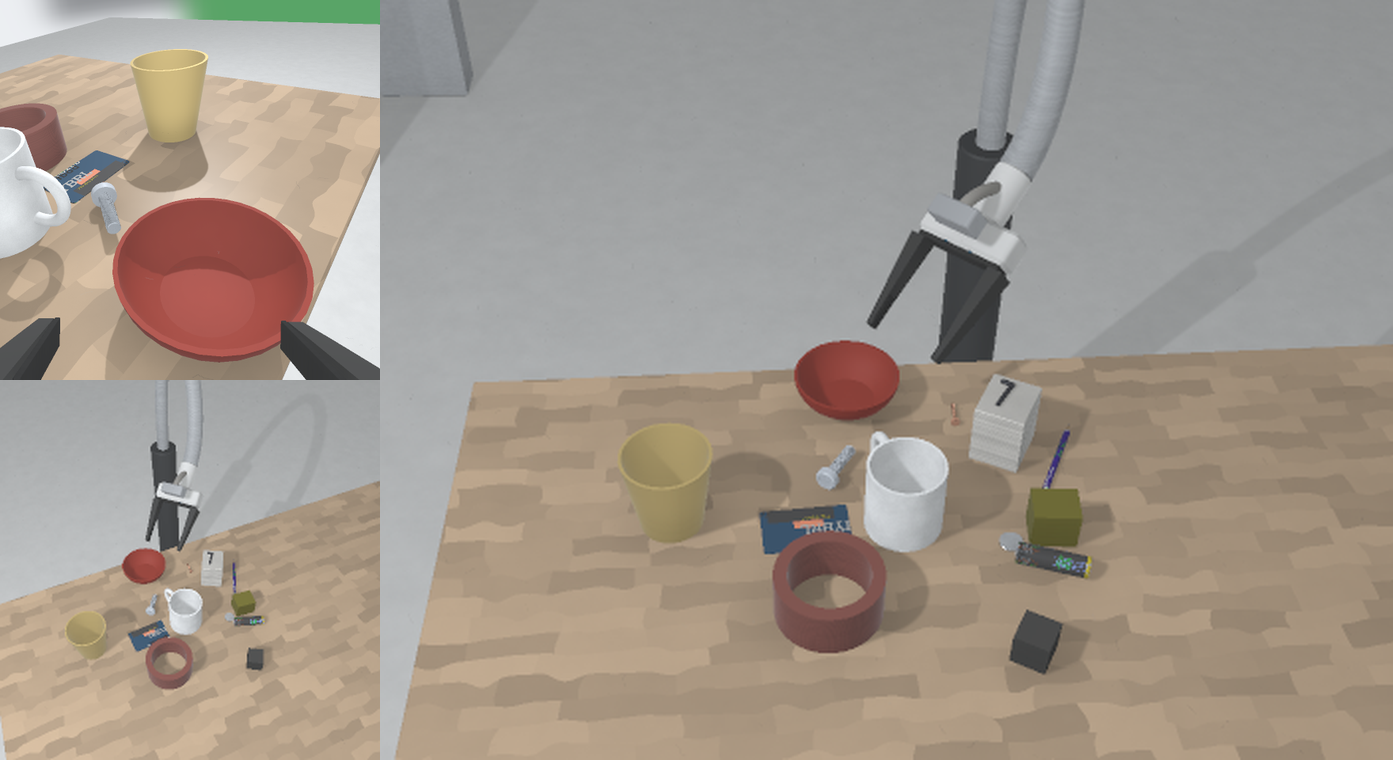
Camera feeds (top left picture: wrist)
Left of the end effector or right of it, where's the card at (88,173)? left
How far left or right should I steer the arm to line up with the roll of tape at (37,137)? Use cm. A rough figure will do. 12 cm left
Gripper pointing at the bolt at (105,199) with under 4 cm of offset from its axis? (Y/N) N
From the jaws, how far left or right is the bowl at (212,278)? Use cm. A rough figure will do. 4 cm right
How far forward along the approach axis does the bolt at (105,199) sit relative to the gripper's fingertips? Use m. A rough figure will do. about 0.15 m
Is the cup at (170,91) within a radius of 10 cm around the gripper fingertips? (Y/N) N
